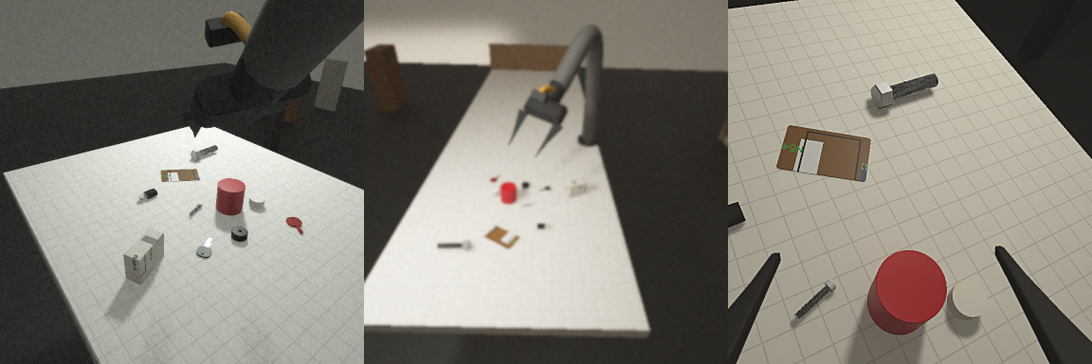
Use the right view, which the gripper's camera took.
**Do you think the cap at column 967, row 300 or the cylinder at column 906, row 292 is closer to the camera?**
Should be the cylinder.

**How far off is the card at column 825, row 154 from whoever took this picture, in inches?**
Around 13.9 in.

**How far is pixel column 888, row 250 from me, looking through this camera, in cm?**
Roughly 31.8 cm.

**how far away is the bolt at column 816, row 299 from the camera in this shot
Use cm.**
I'd estimate 27.7 cm.

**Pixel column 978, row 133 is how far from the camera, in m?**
0.415 m from the camera.

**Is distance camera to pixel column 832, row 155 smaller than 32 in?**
yep

